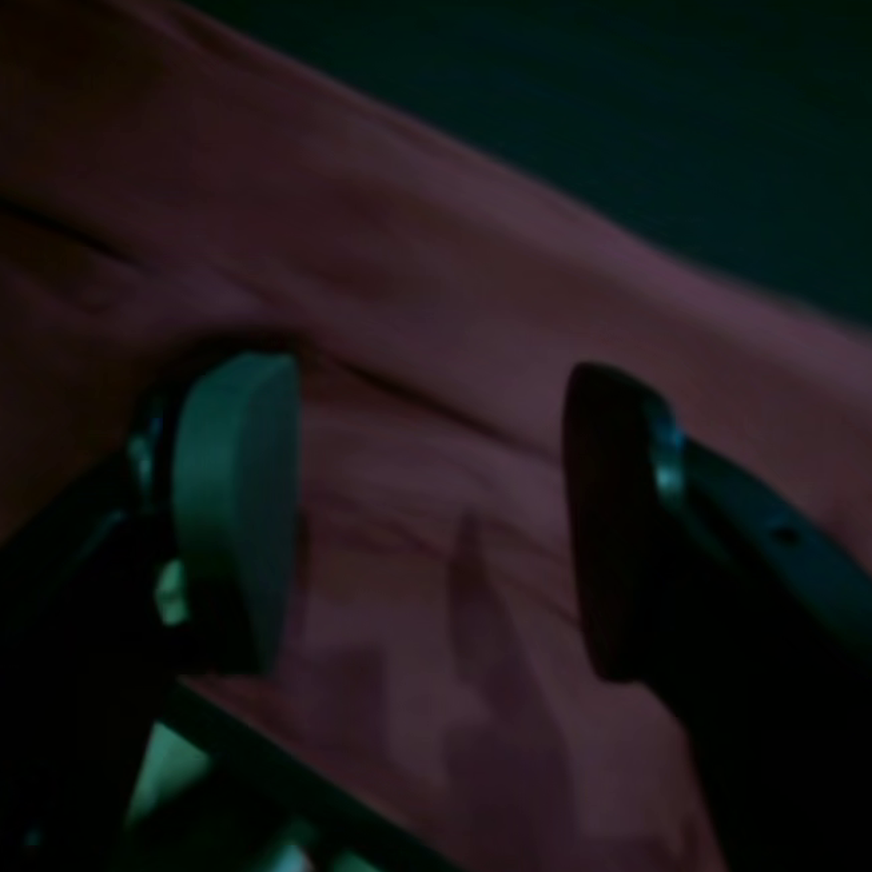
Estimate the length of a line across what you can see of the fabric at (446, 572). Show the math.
True span ≈ 19.1 cm
Edge pixels: (349, 788), (605, 222)
Span in pixels = √((605 - 349)² + (788 - 222)²) = 621 px
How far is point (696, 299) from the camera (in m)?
0.221
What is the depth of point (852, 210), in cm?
22.3
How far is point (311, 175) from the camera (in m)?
0.247
